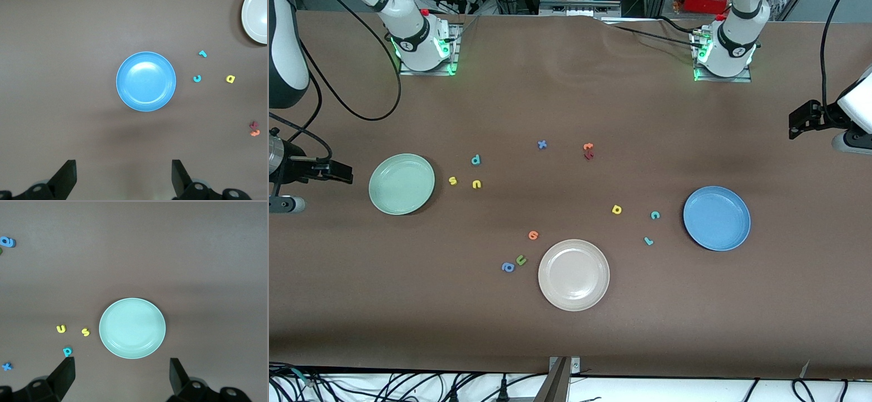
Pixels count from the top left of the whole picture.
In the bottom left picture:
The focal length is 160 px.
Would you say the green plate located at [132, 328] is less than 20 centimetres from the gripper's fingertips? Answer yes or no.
No.
